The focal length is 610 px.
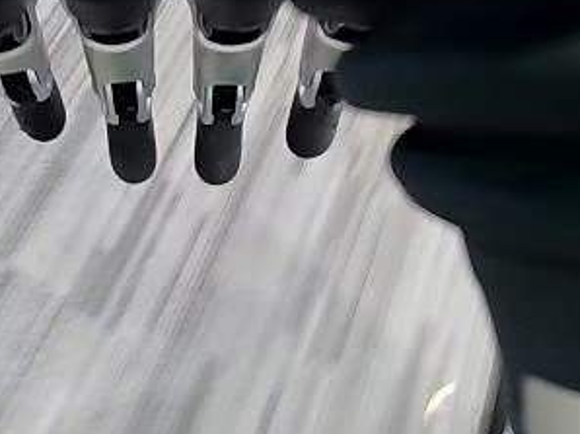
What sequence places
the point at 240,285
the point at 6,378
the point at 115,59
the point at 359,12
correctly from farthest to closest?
the point at 240,285 > the point at 6,378 > the point at 115,59 > the point at 359,12

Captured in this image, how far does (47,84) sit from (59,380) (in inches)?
20.05

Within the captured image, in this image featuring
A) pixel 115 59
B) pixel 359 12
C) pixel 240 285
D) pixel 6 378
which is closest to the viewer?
pixel 359 12

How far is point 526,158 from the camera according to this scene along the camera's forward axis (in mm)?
66

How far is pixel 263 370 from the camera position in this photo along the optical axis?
2.612ft

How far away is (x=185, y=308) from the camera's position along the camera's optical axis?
71.9 centimetres

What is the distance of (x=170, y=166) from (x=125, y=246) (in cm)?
11.7

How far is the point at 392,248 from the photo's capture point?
98.5 cm

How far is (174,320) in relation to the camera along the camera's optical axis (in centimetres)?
70.5

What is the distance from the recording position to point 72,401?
1.980 feet

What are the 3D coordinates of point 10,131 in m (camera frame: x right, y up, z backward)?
(-0.284, 0.089, -0.591)

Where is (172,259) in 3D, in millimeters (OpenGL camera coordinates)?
(-141, -51, -713)

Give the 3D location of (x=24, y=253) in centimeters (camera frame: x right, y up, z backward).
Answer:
(-27.1, -3.7, -58.6)

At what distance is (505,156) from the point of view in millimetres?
67

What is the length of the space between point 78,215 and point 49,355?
0.15 meters

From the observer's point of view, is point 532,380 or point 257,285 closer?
point 532,380

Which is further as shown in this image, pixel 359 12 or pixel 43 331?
pixel 43 331

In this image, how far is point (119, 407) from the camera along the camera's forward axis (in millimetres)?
641

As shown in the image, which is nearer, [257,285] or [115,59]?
[115,59]

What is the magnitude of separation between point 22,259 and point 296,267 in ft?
1.28

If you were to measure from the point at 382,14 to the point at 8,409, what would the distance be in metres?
0.60

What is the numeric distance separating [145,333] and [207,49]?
0.58m

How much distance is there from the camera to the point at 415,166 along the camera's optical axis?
76mm
